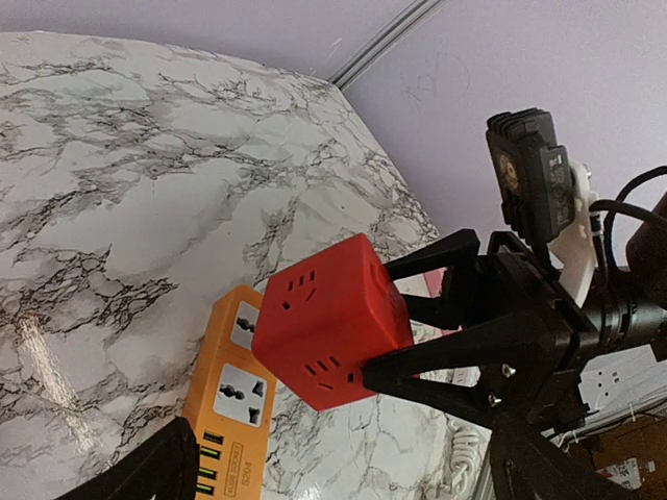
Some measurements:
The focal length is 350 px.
If you crop this photo from the top edge downward, is the orange power strip near (227, 410) the last of the two to be cut away, compared with the red cube plug near (335, 311)? Yes.
Wedging a spacer between the red cube plug near (335, 311) and the orange power strip near (227, 410), should it be placed just right or left of the orange power strip near (227, 410) in the image? Right.
If you flipped this picture across its horizontal axis, on which side of the orange power strip near (227, 410) would the red cube plug near (335, 311) be: right or left? Right.
